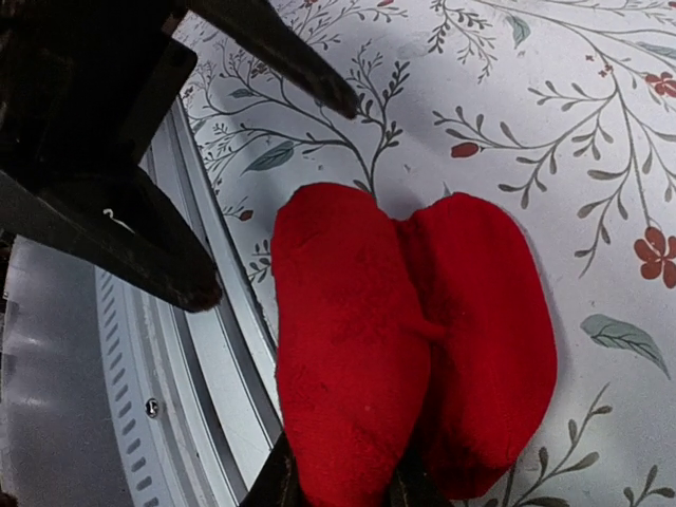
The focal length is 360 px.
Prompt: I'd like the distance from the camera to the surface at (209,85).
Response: approximately 256mm

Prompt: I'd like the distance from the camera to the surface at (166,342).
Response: approximately 166mm

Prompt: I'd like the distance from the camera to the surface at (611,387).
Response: approximately 75mm

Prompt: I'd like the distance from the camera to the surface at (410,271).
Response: approximately 104mm

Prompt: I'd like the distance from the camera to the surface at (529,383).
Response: approximately 78mm

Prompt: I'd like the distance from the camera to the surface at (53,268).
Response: approximately 315mm

